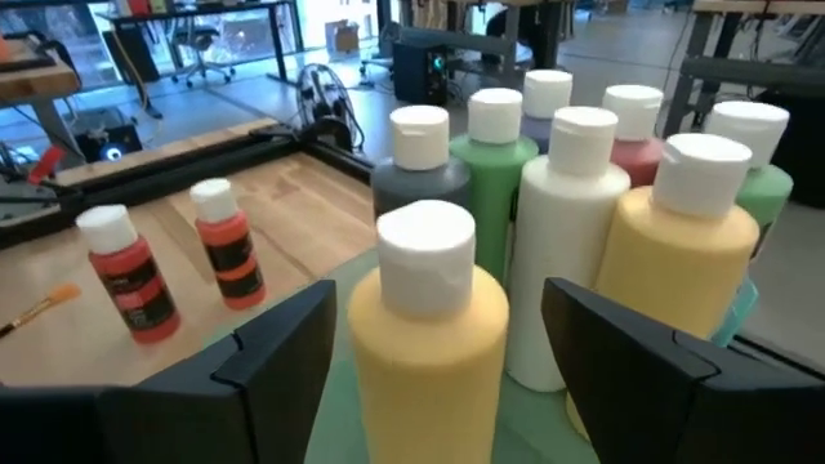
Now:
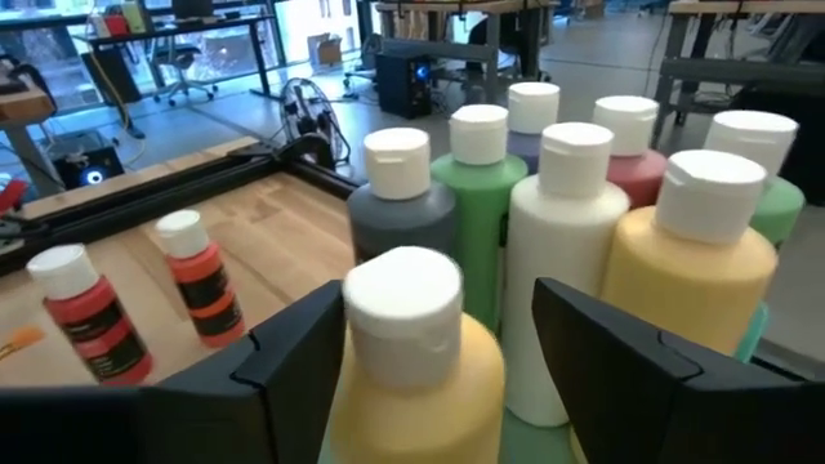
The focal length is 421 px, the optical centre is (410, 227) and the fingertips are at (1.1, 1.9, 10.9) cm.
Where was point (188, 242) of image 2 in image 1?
[219, 208]
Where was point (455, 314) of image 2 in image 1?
[469, 258]
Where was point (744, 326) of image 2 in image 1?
[729, 294]
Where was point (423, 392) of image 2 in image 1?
[436, 320]
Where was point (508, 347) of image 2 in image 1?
[512, 309]
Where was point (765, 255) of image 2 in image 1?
[749, 230]
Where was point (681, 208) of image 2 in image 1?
[675, 184]
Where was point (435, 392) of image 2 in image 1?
[446, 323]
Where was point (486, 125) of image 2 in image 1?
[502, 107]
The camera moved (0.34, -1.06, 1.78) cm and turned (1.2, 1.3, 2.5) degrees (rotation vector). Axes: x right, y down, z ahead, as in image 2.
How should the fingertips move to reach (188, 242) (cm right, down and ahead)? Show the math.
Same point in image 1: (219, 208)
Lens distortion: small
Corrected for the turn = (219, 208) rotated by (-1.2, -1.3, -2.5) degrees = (207, 225)
Parallax in x = 207 − 188 = 19 px
Pixels from centre = 207 − 410 = -203 px
Depth = (focal length × move right − pixels from centre × move ahead) / parallax = (421 × 0.34 − (-203) × 1.78) / 19 = (143.14 − (-361.34)) / 19 = 504.48 / 19 = 26.6 cm
Right of the camera = (x − centre x) × depth / focal length = (188 − 410) × 26.6 / 421 = -14.0 cm
Down from the camera = (y − centre y) × depth / focal length = (242 − 227) × 26.6 / 421 = 0.9 cm
From the fingertips = (right, down, depth) − fingertips = (-14.0, 0.9, 26.6) − (1.1, 1.9, 10.9) = (-15.1, -1.0, 15.7) cm
Would closing now pinch that exact spot? no
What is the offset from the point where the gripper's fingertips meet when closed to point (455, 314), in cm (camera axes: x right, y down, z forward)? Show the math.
Same point in image 1: (469, 258)
Lens distortion: small
Corrected for the turn = (469, 258) rotated by (-1.2, -1.3, -2.5) degrees = (461, 264)
Parallax in y = 264 − 314 = -50 px
Pixels from centre = 264 − 227 = 37 px
Depth = (focal length × move down − pixels from centre × move ahead) / parallax = (421 × (-1.06) − 37 × 1.78) / (-50) = (-446.26 − 65.86) / (-50) = -512.12 / (-50) = 10.2 cm
Right of the camera = (x − centre x) × depth / focal length = (455 − 410) × 10.2 / 421 = 1.1 cm
Down from the camera = (y − centre y) × depth / focal length = (314 − 227) × 10.2 / 421 = 2.1 cm
From the fingertips = (right, down, depth) − fingertips = (1.1, 2.1, 10.2) − (1.1, 1.9, 10.9) = (0.0, 0.2, -0.7) cm
Would closing now pinch that exact spot? yes
